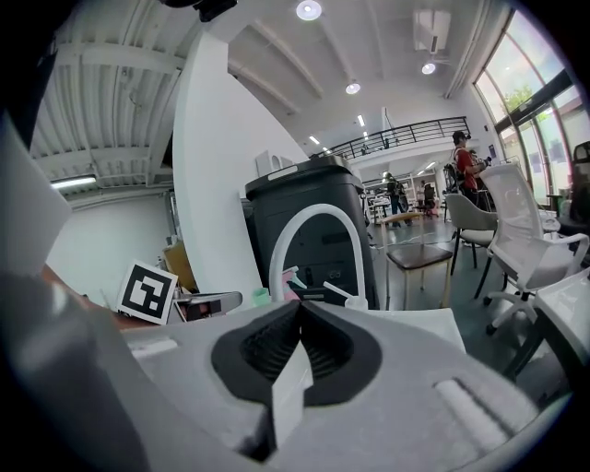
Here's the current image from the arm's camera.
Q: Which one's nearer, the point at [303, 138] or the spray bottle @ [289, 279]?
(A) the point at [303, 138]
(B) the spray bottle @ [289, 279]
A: (B) the spray bottle @ [289, 279]
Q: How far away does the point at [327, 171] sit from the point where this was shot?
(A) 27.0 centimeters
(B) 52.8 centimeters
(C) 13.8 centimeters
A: (B) 52.8 centimeters
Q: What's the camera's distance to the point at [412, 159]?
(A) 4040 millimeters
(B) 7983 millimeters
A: (A) 4040 millimeters
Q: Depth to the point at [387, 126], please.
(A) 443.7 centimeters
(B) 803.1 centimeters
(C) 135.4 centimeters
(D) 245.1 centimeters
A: (A) 443.7 centimeters
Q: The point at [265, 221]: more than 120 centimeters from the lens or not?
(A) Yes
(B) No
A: (B) No
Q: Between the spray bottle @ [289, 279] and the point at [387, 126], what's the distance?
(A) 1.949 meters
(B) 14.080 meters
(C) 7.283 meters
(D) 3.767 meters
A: (C) 7.283 meters
